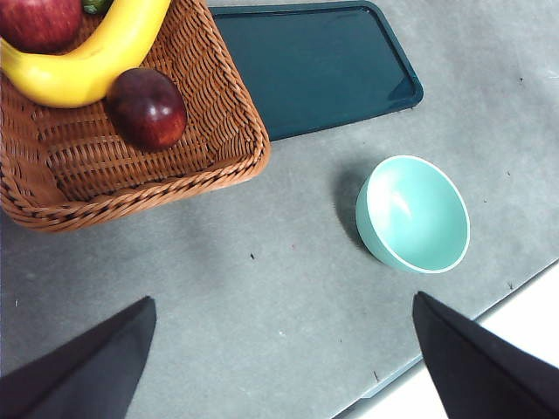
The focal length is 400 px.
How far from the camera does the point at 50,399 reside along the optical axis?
7.6 centimetres

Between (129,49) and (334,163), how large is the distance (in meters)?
0.23

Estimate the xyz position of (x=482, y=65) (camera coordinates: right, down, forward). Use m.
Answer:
(0.300, -0.220, 0.609)

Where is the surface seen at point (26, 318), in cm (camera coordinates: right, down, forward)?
(-18.4, 7.7, 28.2)

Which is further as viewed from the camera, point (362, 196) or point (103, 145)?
point (362, 196)

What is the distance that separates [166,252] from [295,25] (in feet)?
1.04

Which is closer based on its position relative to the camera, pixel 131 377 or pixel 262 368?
pixel 131 377

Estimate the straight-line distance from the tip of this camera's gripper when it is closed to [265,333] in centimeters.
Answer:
23.5

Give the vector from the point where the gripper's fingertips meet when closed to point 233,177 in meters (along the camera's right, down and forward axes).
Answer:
(-0.043, -0.055, 0.191)

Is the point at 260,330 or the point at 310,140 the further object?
the point at 310,140

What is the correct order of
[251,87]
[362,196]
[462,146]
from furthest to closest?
[462,146], [251,87], [362,196]

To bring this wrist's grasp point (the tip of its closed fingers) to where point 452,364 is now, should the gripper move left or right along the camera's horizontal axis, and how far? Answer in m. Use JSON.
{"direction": "right", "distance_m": 0.040}

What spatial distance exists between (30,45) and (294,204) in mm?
257

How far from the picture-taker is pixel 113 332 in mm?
98

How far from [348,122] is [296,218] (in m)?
0.14

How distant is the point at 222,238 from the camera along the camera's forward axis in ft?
1.17

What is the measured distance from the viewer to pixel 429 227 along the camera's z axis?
16.97 inches

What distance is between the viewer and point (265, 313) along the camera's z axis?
0.35 metres

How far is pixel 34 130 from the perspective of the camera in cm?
31.3

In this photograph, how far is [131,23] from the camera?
330 mm

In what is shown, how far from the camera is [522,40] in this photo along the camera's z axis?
68.2cm

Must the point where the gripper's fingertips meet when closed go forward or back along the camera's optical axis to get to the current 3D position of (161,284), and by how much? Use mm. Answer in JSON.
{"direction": "forward", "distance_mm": 202}

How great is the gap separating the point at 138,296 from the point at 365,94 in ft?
1.13

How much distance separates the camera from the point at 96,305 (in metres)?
0.30

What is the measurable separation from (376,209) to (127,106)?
0.878 ft

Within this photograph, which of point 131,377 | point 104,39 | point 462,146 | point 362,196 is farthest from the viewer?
point 462,146

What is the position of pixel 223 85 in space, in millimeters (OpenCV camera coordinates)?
(-55, -110, 351)
